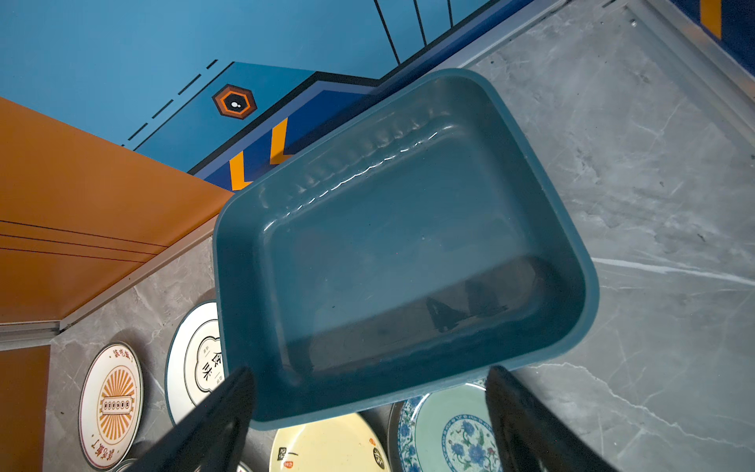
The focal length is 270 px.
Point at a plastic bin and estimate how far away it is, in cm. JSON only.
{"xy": [220, 286], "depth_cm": 31.4}
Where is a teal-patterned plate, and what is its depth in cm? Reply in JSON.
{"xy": [449, 433], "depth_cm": 25.6}
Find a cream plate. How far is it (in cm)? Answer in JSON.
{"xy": [326, 445], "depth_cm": 29.8}
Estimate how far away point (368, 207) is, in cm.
32.8
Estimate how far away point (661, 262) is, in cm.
22.1
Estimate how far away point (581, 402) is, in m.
0.224
